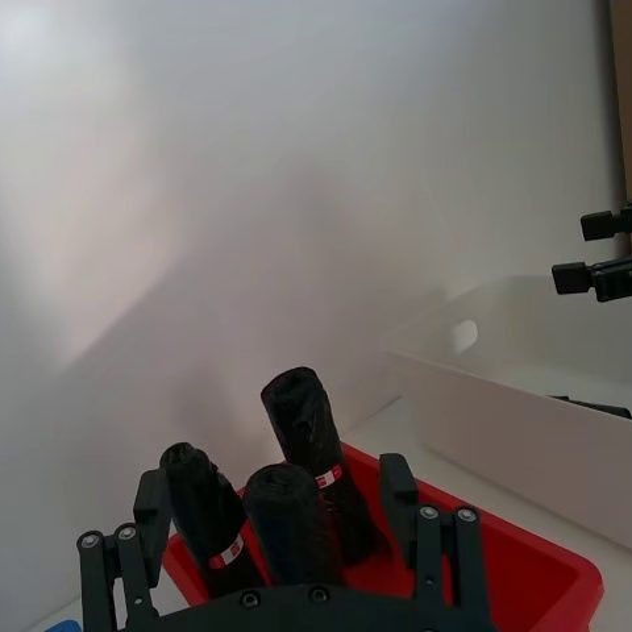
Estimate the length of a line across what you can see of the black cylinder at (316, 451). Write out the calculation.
Real size ~ 15.7 cm
Edges: (285, 373), (359, 560)
Size in pixels = sqrt((359 - 285)**2 + (560 - 373)**2) = 201 px
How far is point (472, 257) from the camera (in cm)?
65.5
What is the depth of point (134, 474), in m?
0.49
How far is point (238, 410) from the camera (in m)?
0.53
